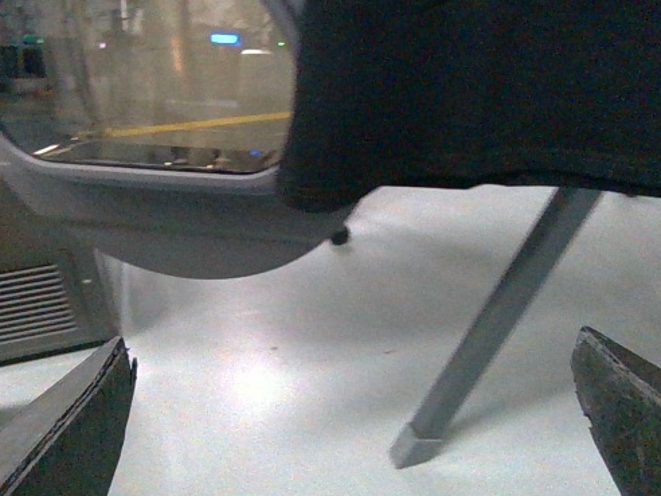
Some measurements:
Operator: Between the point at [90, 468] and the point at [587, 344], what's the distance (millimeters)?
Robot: 86 millimeters
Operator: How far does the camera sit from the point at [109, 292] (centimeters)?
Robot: 83.5 centimeters
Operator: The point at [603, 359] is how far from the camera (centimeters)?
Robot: 9.3 centimeters
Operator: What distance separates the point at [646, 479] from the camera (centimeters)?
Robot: 8.5 centimeters
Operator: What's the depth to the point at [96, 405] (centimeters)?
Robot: 8.2 centimeters
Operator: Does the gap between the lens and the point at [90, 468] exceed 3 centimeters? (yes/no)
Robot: yes
